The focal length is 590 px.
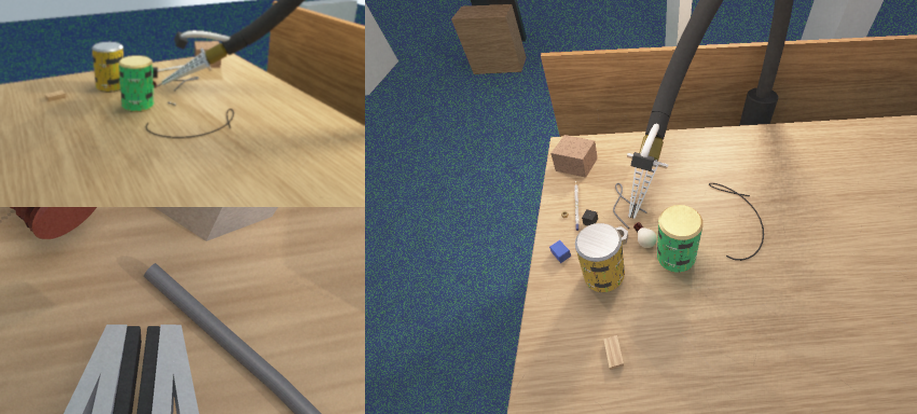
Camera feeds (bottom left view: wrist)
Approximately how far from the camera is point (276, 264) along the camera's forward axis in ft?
0.45

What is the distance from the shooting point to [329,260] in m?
0.14

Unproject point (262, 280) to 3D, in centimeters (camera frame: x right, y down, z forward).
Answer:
(1.8, -0.7, 13.4)

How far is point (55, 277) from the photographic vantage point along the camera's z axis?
0.12 m

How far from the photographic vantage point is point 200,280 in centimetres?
13.1

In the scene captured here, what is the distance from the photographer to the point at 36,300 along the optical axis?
12.1 cm

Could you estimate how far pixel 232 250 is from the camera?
13.5 centimetres

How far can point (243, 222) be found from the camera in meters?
0.14

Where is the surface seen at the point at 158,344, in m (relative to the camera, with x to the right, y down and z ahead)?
(-0.004, 0.006, 0.103)

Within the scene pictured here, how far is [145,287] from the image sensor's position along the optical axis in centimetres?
12.7

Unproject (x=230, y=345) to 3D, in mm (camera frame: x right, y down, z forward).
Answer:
(10, 7, 122)

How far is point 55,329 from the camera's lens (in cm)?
12.0
